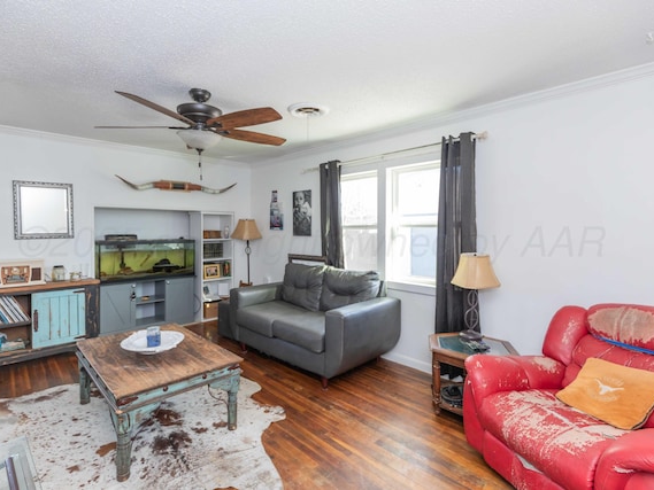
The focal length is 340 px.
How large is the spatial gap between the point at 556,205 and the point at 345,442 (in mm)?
2289

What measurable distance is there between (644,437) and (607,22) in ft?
6.34

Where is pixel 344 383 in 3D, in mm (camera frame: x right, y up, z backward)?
(150, -1254, -3069)

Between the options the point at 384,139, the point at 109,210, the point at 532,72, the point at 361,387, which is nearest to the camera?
the point at 532,72

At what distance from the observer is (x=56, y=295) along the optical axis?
3469 millimetres

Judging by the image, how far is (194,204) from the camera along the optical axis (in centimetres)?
483

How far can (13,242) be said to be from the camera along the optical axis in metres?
3.48

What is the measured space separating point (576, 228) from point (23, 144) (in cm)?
522

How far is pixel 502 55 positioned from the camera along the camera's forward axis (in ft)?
6.85

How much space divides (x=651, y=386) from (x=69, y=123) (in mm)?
4827

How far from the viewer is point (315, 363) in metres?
2.98

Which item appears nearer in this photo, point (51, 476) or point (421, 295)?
point (51, 476)

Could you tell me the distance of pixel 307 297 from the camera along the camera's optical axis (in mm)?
3827

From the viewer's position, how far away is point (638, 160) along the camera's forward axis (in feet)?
7.57

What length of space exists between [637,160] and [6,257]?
5577 millimetres

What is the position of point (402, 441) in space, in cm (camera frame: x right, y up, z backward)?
(49, -128, -224)

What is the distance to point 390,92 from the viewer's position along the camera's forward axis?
2.62 meters

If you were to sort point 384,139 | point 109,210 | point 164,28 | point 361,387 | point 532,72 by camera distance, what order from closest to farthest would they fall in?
point 164,28 < point 532,72 < point 361,387 < point 384,139 < point 109,210

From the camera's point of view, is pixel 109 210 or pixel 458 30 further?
pixel 109 210

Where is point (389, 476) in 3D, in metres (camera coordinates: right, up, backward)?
(0.34, -1.29, -1.91)

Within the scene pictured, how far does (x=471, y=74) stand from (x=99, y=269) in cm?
451

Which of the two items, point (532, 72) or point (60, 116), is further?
point (60, 116)

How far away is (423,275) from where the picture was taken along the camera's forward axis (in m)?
3.56
